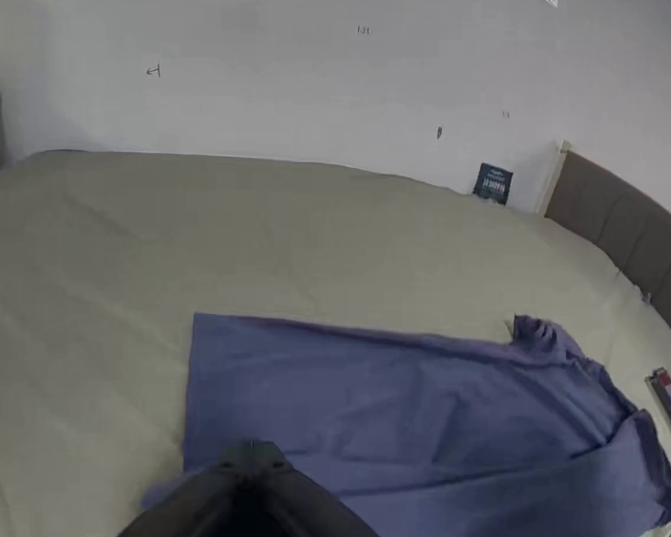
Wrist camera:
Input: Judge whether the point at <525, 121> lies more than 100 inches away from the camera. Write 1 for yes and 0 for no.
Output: 0
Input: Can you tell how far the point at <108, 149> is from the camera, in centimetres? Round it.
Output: 91 centimetres
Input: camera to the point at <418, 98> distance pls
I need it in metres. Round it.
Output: 1.05 metres
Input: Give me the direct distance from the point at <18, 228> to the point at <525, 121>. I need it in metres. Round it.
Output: 1.60 metres
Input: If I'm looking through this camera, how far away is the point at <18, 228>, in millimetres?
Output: 388 millimetres
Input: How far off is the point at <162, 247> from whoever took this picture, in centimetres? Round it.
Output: 43 centimetres
